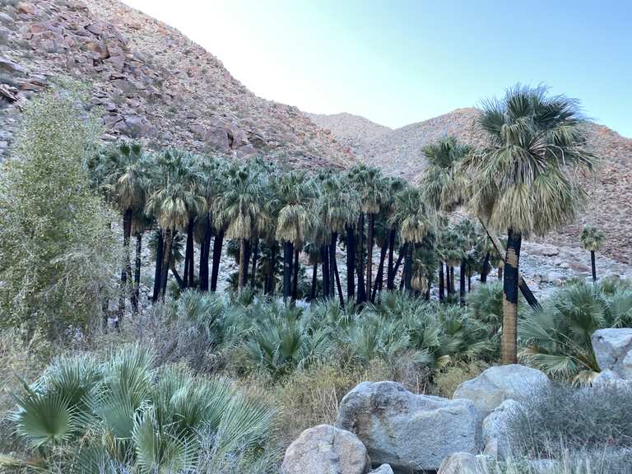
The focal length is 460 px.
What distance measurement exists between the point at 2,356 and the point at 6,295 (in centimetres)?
288

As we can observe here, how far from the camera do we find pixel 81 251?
10828 millimetres

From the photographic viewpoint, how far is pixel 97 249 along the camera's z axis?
11391 mm

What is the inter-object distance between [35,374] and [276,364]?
4.99m

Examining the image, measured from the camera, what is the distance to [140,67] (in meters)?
60.1

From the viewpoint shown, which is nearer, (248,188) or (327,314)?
(327,314)

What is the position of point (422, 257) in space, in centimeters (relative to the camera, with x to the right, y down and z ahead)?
(854, 162, 3694)

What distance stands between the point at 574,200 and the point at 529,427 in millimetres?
8099

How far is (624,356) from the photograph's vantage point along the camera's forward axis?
8.39 metres

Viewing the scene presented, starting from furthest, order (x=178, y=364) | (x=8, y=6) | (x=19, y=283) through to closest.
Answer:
(x=8, y=6) → (x=19, y=283) → (x=178, y=364)

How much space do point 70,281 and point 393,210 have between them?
22.9m

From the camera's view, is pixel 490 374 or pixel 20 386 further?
pixel 490 374

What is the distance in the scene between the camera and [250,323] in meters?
14.3

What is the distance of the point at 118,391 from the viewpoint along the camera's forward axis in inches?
198

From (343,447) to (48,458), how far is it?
3026 mm

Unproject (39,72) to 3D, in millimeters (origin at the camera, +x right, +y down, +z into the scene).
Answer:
(-26494, -15833, 44219)

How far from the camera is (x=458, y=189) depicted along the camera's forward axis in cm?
1470

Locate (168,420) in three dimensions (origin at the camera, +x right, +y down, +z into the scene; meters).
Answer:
(-1.52, 1.90, 4.75)

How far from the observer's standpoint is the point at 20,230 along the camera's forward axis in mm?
10414

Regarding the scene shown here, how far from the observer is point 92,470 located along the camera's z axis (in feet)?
14.2

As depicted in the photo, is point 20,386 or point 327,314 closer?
point 20,386

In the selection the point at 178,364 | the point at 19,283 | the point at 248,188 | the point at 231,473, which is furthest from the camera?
the point at 248,188

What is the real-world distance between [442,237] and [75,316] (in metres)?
33.5
